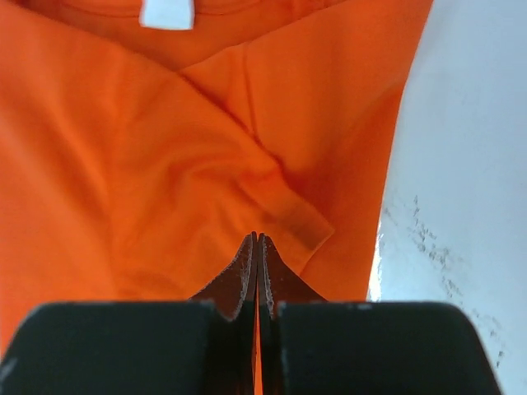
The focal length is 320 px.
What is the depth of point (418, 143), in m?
0.156
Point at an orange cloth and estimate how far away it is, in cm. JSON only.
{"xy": [154, 146], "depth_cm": 16.3}
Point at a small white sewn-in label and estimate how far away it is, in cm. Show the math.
Pixel: (160, 14)
Opposite edges: (140, 15), (193, 15)
Span in pixels = 193 - 140 = 53 px
Physical span: about 2.7 cm
Depth = focal length * physical span / span in pixels = 320 * 2.7 / 53 = 16.3 cm
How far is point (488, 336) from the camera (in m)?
0.166
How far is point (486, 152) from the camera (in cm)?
15.1
